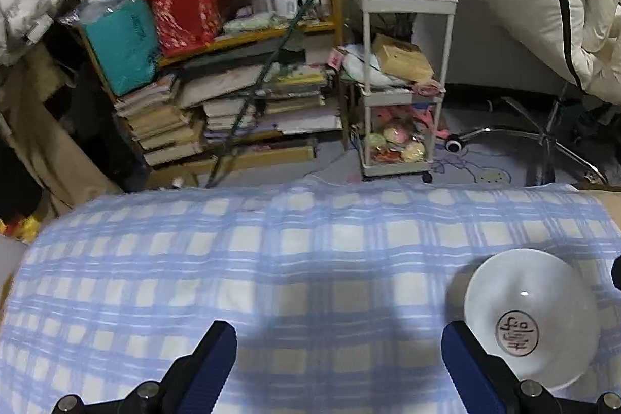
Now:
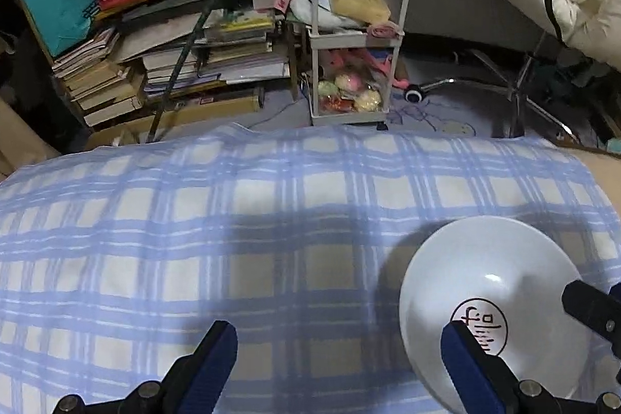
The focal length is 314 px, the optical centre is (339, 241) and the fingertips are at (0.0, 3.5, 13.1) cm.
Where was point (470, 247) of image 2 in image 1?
[509, 272]
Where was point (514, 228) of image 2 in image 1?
[542, 257]
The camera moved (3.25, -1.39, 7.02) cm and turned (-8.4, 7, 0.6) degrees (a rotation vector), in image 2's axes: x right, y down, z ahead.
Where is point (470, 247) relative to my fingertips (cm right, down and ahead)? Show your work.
In image 1: (509, 272)
Lens distortion: too large to triangulate
Depth by eye ≈ 16.7 cm
Right of the camera ≈ 7.4 cm
Down from the camera ≈ 0.4 cm
From the fingertips = (right, down, depth) - fingertips = (7.4, 0.4, 16.7) - (0.0, 3.5, 13.1) = (7.4, -3.1, 3.6) cm
Between the fingers? no
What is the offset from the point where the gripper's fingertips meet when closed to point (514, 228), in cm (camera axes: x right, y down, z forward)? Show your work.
In image 1: (542, 257)
Lens distortion: too large to triangulate
Depth by eye ≈ 16.2 cm
Right of the camera ≈ 10.1 cm
Down from the camera ≈ -0.7 cm
From the fingertips = (right, down, depth) - fingertips = (10.1, -0.7, 16.2) - (0.0, 3.5, 13.1) = (10.1, -4.2, 3.1) cm
Between the fingers? no
